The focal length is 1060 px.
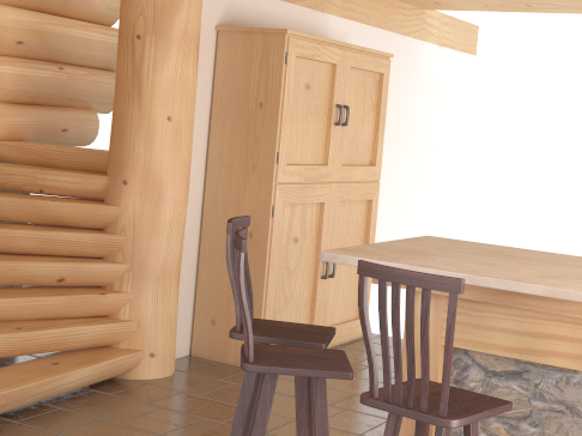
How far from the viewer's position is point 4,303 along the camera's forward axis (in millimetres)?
6388

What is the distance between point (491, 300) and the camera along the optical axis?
406cm

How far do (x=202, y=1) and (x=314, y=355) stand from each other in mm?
3856

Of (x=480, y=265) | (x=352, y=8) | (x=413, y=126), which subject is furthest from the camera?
(x=413, y=126)

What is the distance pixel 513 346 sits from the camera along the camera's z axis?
13.4 feet

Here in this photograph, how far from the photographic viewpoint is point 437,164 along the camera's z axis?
11.8m

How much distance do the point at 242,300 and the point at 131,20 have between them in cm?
343

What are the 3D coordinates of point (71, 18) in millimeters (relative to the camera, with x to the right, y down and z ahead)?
(-1713, -1554, 8188)

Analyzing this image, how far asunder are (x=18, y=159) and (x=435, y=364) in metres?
4.20

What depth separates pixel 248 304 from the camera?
430 cm

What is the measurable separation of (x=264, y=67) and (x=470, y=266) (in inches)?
140

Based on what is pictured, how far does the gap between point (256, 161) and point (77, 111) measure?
1678 millimetres

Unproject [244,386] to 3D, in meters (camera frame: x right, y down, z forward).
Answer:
(-0.20, 0.72, 4.62)

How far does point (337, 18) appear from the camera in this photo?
926 centimetres

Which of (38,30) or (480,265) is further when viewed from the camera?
(38,30)

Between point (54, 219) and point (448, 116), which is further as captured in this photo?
point (448, 116)

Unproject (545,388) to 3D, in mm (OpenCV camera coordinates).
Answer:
(961, 642, 4069)

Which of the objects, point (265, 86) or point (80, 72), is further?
point (80, 72)

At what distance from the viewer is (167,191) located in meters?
7.02

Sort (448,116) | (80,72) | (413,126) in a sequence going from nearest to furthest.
(80,72), (413,126), (448,116)

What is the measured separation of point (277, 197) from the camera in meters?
7.47

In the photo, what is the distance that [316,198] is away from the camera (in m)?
8.00

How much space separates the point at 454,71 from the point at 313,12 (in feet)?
11.4
